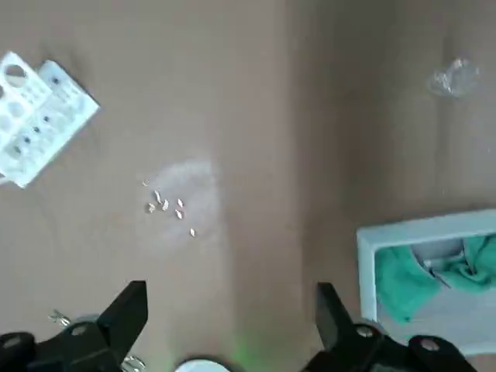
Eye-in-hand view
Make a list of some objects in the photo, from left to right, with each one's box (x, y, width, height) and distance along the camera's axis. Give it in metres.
- white perforated plastic plate: [0, 53, 99, 135]; 0.499 m
- small shiny metal piece: [49, 309, 22, 18]; 0.651 m
- light gray plastic bin: [356, 209, 140, 147]; 0.611 m
- green cloth: [375, 246, 67, 76]; 0.570 m
- green cloth: [436, 236, 60, 57]; 0.567 m

